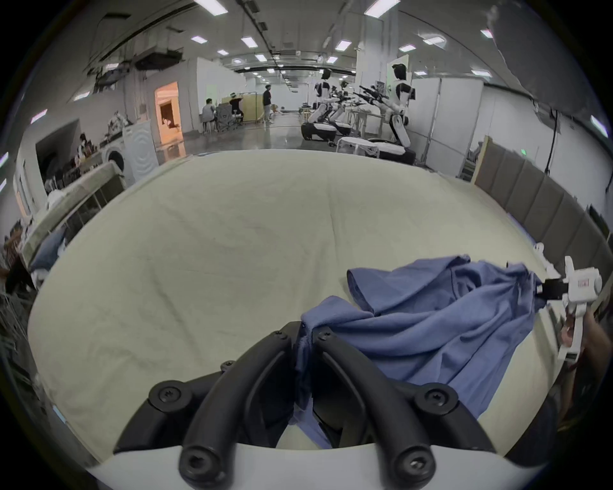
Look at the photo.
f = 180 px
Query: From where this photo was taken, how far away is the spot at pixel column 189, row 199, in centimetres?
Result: ~41.5 cm.
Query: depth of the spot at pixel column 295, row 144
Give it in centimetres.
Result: ~321.4 cm.
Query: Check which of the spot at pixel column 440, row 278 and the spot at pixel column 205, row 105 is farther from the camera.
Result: The spot at pixel column 205, row 105.
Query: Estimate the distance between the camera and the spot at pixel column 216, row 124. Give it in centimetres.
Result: ~480.7 cm.
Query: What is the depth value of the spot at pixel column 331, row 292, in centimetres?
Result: ~23.7 cm.
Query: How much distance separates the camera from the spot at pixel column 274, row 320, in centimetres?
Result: ~20.3 cm.
